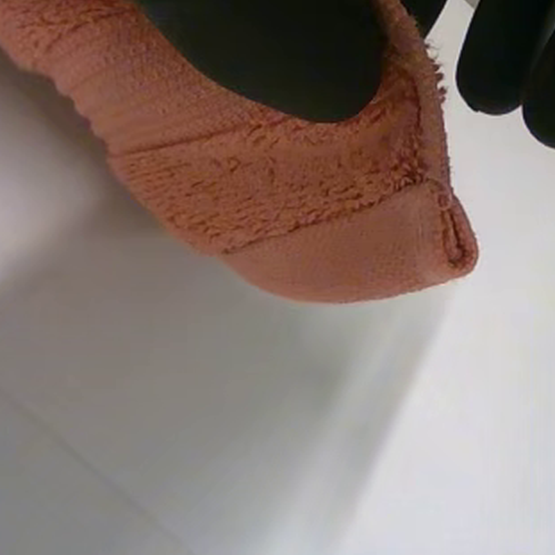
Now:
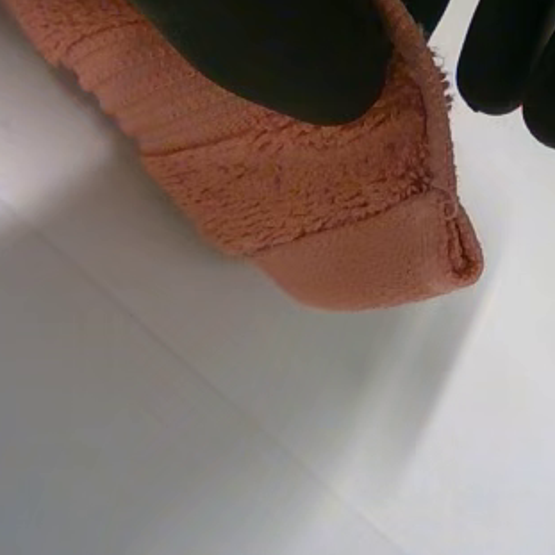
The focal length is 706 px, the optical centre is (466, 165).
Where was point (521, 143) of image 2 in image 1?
hidden
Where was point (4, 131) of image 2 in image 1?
out of view
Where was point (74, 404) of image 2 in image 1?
out of view
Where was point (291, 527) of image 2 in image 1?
out of view
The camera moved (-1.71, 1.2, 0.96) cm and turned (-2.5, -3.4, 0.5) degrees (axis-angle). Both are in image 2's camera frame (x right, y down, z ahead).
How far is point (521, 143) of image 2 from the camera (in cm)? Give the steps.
Same point in image 1: hidden, so can't triangulate
Depth by eye: about 33.6 cm
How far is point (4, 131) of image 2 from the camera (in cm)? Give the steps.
Same point in image 1: out of view, so can't triangulate
Depth by eye: about 16.0 cm
